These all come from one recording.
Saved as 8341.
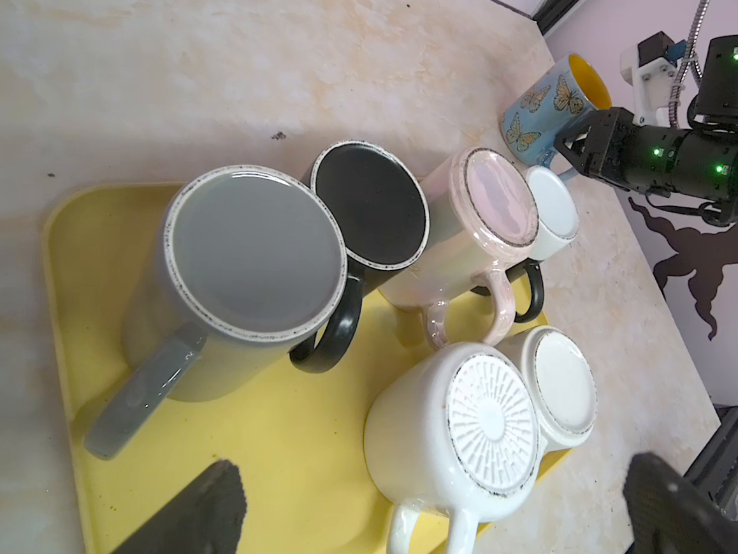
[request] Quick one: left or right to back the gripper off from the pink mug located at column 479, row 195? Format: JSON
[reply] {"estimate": "left"}
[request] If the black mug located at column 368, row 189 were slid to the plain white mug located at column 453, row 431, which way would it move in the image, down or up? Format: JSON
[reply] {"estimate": "down"}
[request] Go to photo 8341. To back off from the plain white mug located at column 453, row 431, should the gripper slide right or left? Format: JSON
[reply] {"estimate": "left"}
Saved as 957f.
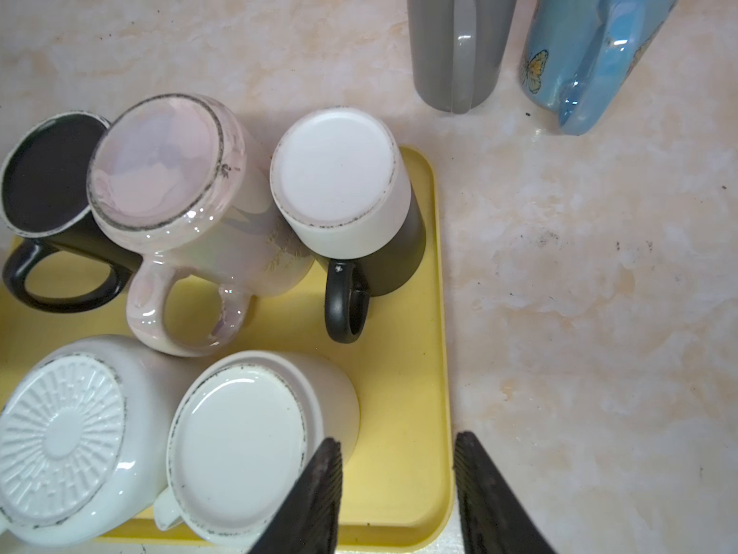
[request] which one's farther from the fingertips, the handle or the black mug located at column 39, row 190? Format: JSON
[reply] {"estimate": "black mug"}
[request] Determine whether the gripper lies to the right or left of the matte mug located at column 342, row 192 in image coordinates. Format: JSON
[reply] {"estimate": "right"}
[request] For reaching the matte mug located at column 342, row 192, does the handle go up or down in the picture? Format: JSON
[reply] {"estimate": "up"}
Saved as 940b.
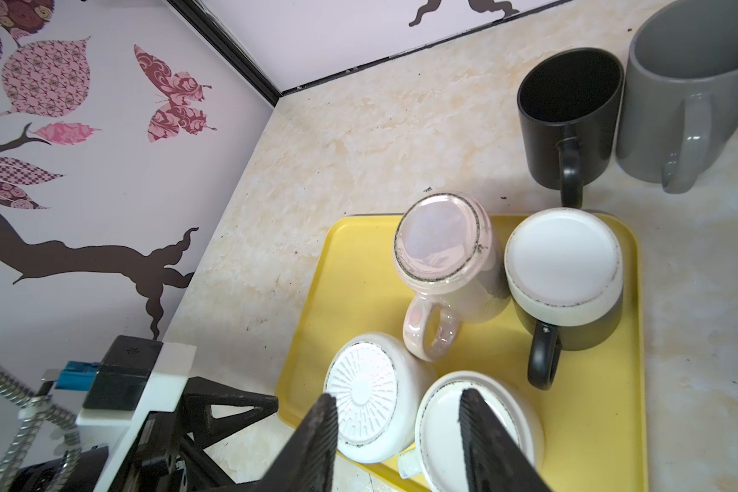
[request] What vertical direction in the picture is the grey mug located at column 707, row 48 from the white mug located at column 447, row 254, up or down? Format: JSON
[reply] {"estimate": "up"}
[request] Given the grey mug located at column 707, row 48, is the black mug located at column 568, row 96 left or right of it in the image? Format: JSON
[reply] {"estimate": "left"}
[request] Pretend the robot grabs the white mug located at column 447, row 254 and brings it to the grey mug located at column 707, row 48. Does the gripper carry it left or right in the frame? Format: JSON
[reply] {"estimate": "right"}
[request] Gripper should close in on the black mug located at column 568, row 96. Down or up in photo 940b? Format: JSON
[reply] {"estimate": "up"}
